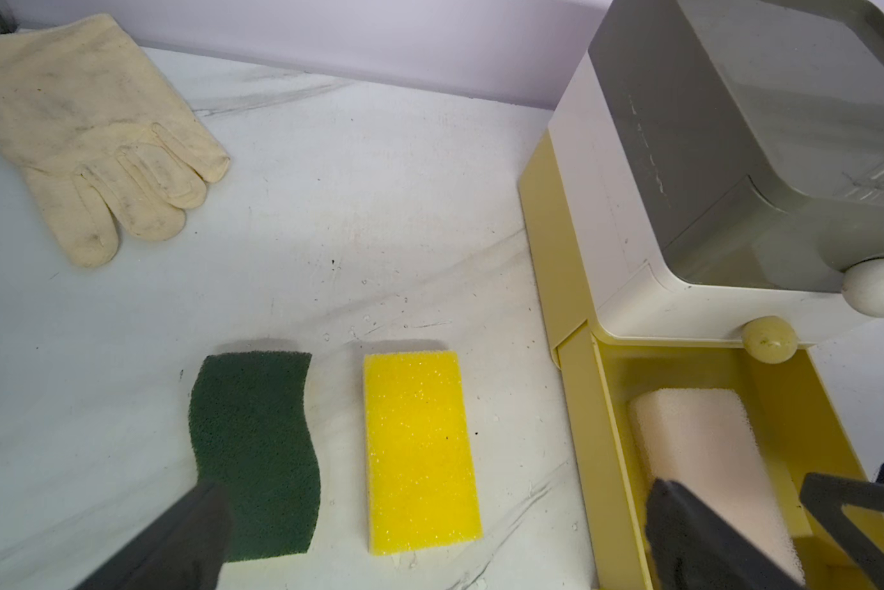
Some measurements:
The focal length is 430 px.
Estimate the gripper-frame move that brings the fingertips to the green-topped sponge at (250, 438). Left by 4.6 in, down by 4.7 in and forward by 4.9 in.
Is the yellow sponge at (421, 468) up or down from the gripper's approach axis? Down.
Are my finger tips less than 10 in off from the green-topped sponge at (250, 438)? Yep.
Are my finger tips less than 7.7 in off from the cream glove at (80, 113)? Nope.
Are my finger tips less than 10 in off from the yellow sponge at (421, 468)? Yep.
